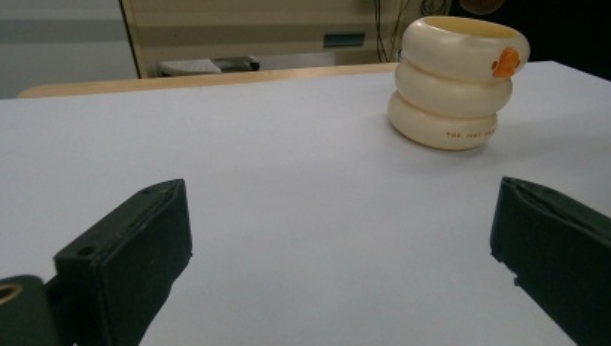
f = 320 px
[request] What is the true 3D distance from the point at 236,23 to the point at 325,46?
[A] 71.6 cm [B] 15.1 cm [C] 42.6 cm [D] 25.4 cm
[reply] C
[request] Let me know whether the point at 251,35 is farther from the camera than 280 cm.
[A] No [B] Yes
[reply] A
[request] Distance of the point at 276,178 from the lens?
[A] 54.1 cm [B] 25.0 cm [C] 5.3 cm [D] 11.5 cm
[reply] B
